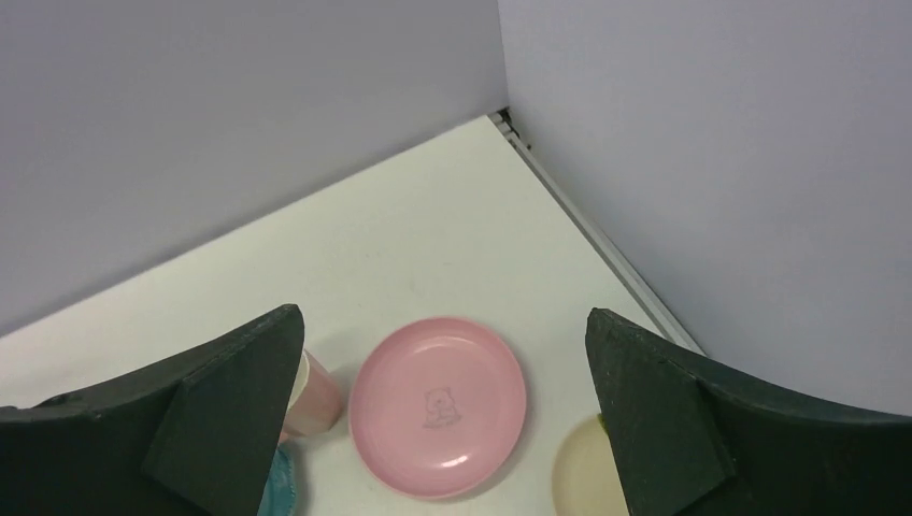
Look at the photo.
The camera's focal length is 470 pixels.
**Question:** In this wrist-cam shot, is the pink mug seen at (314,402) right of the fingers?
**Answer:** nope

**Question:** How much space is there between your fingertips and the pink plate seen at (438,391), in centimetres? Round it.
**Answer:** 41 centimetres in a straight line.

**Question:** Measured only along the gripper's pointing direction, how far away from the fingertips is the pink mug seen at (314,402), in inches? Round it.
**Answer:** Around 4 inches to go.

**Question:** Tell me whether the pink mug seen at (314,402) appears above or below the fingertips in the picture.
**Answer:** The pink mug seen at (314,402) appears below the fingertips in the picture.

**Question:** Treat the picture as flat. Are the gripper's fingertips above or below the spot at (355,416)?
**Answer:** In the picture, the gripper's fingertips are above the spot at (355,416).

